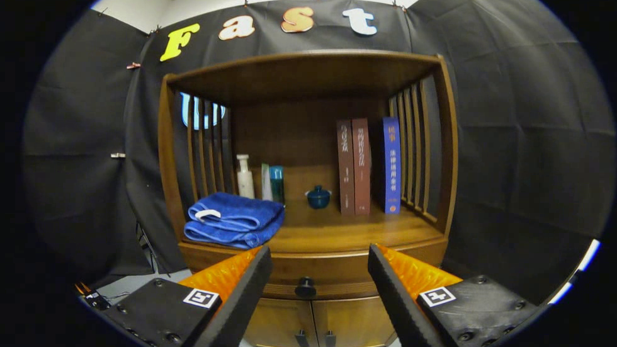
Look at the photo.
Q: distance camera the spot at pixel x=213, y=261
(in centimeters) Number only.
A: 34.8
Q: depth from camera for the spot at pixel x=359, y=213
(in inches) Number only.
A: 20.1
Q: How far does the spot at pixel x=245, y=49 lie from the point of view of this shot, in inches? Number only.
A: 36.5
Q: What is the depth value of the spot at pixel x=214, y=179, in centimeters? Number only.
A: 53.9
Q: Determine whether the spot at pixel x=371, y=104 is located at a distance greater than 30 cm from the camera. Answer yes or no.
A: Yes
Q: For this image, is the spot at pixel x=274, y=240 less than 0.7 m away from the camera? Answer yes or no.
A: Yes
